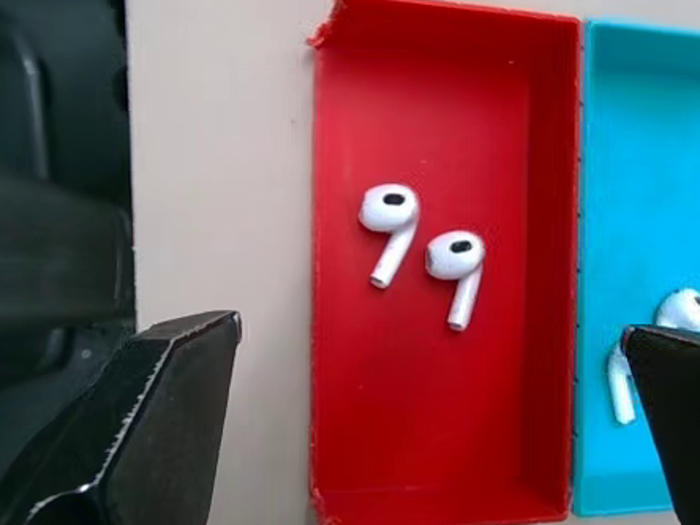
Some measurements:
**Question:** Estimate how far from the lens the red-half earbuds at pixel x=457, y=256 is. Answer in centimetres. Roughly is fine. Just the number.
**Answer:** 19

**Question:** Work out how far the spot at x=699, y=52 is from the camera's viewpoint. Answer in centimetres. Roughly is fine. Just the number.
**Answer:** 20

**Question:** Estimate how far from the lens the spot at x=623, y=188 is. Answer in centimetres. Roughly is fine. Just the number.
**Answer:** 21

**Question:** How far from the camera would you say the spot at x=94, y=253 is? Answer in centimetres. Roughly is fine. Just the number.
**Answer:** 37

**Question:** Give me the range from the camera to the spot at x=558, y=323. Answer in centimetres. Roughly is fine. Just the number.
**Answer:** 18

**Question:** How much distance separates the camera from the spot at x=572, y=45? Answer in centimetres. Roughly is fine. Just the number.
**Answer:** 18

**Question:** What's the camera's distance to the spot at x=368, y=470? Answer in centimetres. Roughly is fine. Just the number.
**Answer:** 19

